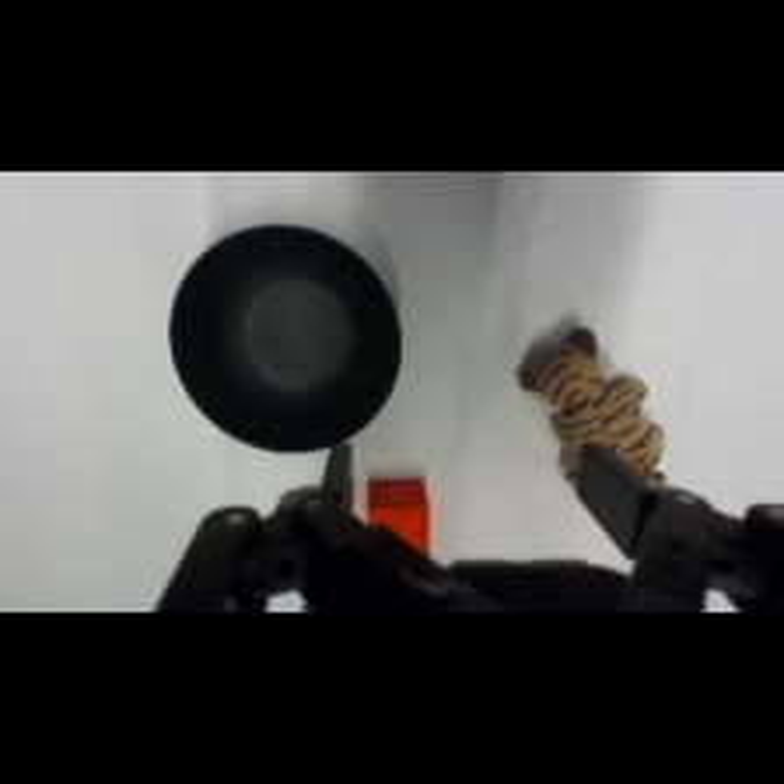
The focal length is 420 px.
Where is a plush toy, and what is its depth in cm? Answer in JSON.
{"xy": [596, 411], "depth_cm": 34.0}
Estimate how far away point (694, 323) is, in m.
0.385
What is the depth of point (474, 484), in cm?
42.8
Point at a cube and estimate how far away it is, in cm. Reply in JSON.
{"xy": [400, 509], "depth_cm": 37.9}
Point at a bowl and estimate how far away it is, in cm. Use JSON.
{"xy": [285, 337], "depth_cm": 37.6}
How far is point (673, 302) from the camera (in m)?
0.379
